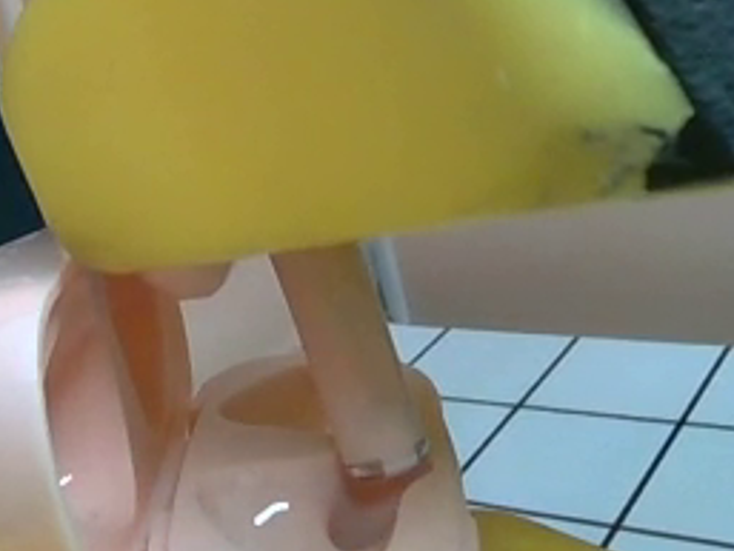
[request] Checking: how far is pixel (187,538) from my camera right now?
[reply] I'd estimate 69 millimeters.
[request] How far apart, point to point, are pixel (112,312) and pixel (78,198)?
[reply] It comes to 11 millimeters.
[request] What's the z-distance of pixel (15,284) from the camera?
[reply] The depth is 69 millimeters.
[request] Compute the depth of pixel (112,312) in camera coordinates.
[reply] It's 76 millimeters away.
